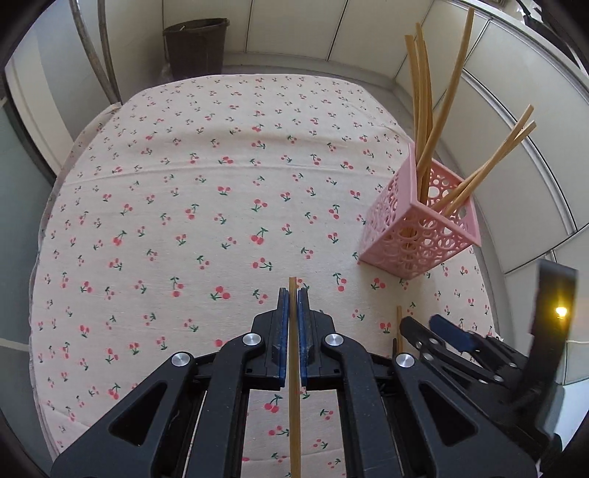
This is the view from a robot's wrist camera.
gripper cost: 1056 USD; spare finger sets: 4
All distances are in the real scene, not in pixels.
Work out how far the point at column 182, row 170 is from the point at column 358, row 79. Say it as you would aloud.
one hundred nineteen centimetres
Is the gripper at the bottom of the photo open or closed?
It is closed around a thin wooden stick.
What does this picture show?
A black gripper holds a thin wooden stick above a white cloth with a red cherry pattern, with a pink lattice holder of wooden sticks and another black robotic device to the right.
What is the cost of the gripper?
The gripper costs 1056 USD.
dist the point at column 434, row 268 to the pink holder at column 420, row 224? Say it as you would aloud.
thirteen centimetres
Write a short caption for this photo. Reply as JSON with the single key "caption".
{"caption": "A black robot gripper holds a thin wooden stick over a cherry-print cloth, near a pink holder of sticks."}
